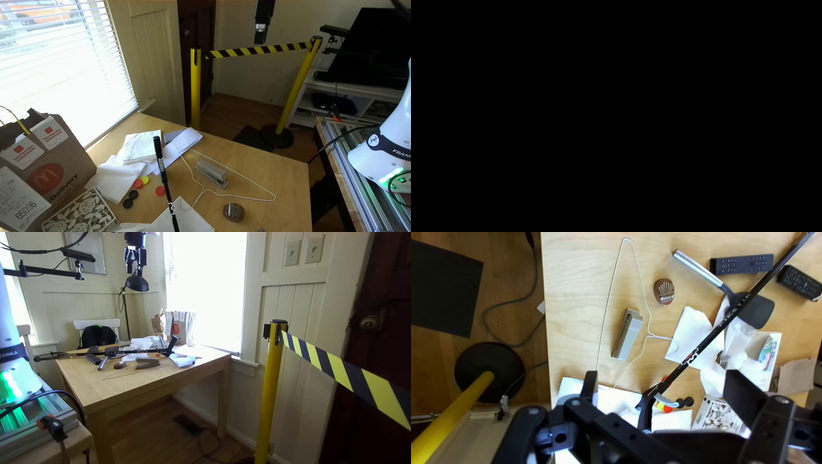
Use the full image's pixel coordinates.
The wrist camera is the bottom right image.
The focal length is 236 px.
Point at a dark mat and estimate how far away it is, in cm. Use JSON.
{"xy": [441, 287], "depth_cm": 116.0}
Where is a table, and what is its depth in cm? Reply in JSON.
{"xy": [575, 296], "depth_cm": 58.7}
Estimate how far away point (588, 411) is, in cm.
11.0
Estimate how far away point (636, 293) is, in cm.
61.8
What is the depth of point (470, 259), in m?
1.157
